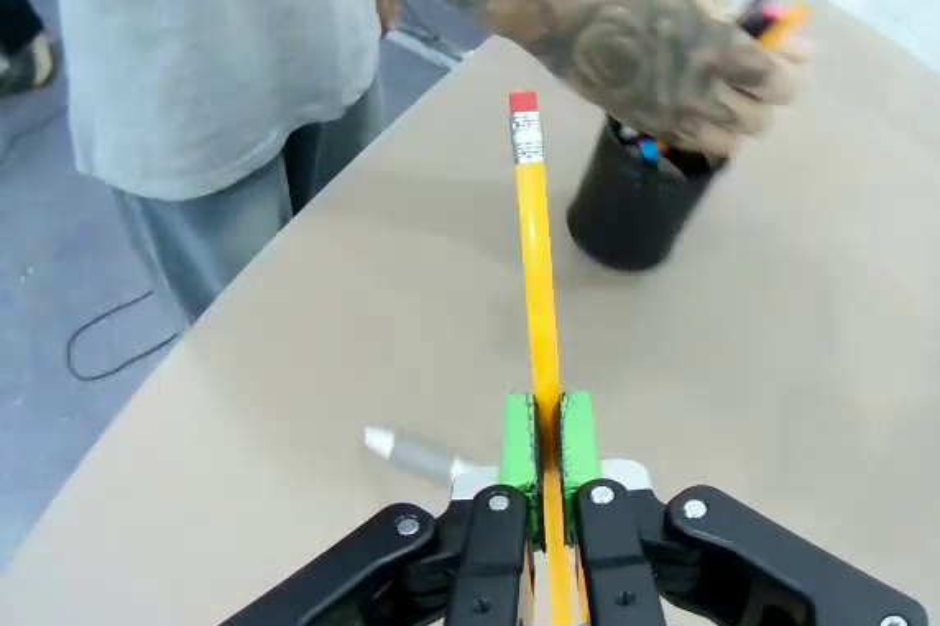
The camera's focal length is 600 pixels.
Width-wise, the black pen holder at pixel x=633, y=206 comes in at 7 centimeters.
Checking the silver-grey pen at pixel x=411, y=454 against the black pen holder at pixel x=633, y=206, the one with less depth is the silver-grey pen.
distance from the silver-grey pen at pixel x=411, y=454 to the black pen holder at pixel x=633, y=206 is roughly 19 centimeters
